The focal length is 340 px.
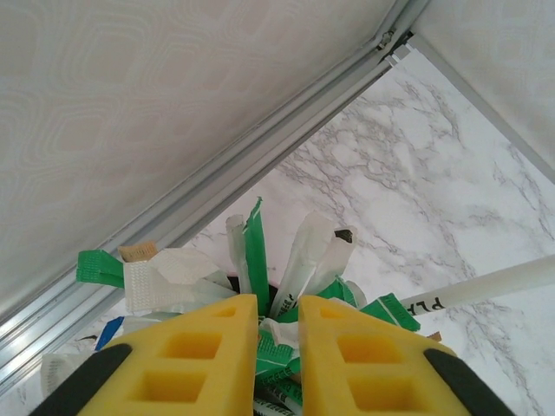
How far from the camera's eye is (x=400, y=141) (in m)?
0.401

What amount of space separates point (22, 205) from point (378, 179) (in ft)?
1.067

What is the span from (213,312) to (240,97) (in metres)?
0.269

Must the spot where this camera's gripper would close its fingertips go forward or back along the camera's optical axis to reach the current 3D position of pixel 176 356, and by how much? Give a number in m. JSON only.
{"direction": "back", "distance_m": 0.024}

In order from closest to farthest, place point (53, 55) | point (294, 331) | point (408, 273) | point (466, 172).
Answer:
1. point (294, 331)
2. point (53, 55)
3. point (408, 273)
4. point (466, 172)

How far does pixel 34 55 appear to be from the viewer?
0.419 feet

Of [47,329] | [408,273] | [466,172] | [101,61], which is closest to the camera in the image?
[101,61]

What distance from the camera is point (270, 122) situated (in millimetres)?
410

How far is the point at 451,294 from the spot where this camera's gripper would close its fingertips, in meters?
0.056

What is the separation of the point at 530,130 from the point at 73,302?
56.6 centimetres

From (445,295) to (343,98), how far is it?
1.114ft

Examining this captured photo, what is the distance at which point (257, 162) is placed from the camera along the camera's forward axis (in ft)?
1.232

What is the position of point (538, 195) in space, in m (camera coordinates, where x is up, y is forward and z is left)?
(0.014, 0.416, -0.325)

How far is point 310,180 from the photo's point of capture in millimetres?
370

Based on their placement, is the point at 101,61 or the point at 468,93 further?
the point at 468,93

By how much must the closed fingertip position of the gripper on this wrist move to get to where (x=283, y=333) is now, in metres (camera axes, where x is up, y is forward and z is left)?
(-0.011, 0.014, -0.001)

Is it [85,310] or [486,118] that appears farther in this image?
[486,118]

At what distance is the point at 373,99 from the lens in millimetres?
410

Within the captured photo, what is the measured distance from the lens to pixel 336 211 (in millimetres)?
366

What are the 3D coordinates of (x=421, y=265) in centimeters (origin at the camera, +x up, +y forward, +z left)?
(-6.4, 36.7, -15.7)

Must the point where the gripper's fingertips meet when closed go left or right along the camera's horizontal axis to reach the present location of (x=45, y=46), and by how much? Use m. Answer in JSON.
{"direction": "left", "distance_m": 0.089}

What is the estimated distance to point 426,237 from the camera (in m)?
0.376

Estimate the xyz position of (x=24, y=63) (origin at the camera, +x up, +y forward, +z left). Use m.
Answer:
(0.054, 0.128, 0.096)

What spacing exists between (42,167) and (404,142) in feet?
1.178

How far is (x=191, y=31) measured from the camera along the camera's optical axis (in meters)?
0.186

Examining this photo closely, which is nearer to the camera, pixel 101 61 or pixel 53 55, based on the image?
pixel 53 55

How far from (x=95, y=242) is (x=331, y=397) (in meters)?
0.335
